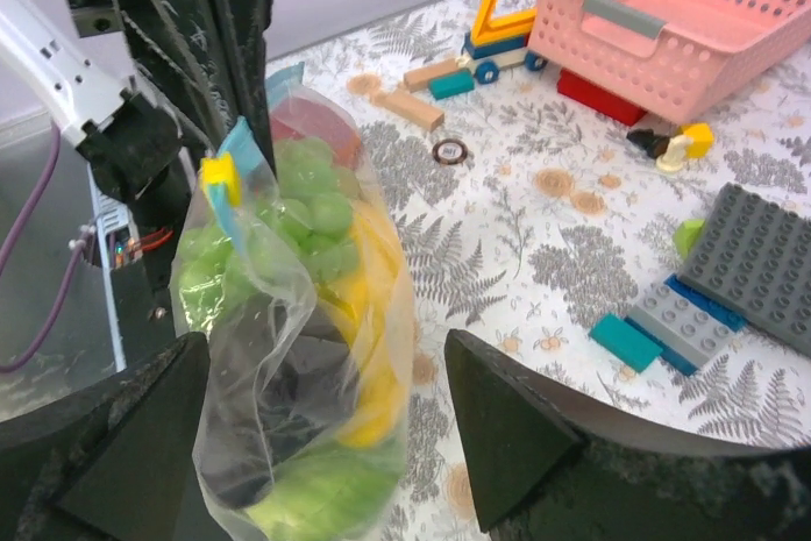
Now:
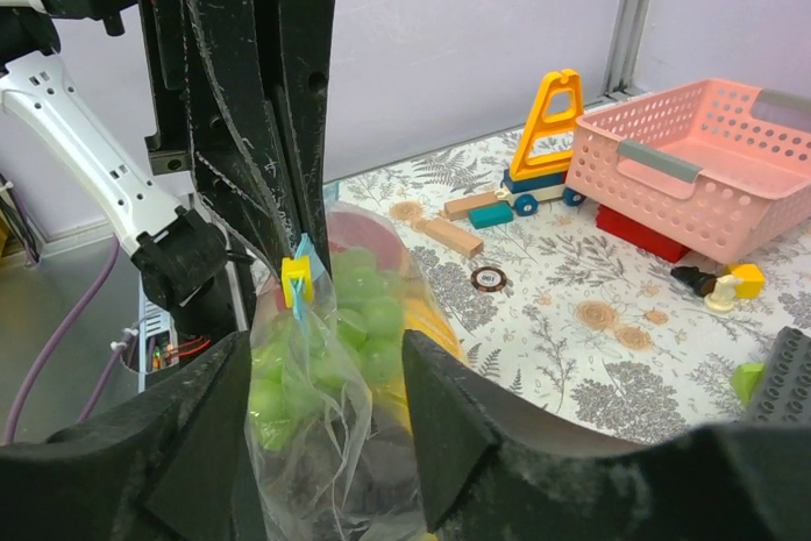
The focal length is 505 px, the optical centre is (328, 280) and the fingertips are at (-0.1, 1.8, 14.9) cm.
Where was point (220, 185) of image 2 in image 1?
[154, 54]
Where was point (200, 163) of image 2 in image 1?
[128, 25]
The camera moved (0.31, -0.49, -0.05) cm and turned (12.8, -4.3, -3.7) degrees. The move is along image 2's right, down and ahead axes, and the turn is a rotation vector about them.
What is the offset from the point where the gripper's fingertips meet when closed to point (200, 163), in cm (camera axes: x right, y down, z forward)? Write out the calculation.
Match in image 1: (128, 25)
Lens distortion: too large to triangulate
Depth ~ 21.2 cm
Right of the camera = (x - centre x) * depth / focal length = (200 - 328) * 21.2 / 505 = -5.4 cm
Down from the camera = (y - centre y) * depth / focal length = (163 - 280) * 21.2 / 505 = -4.9 cm
From the fingertips = (right, down, depth) - fingertips = (-5.4, -4.9, 21.2) - (-0.1, 1.8, 14.9) = (-5.3, -6.7, 6.3) cm
If I closed now, would that point be between the fingertips? no
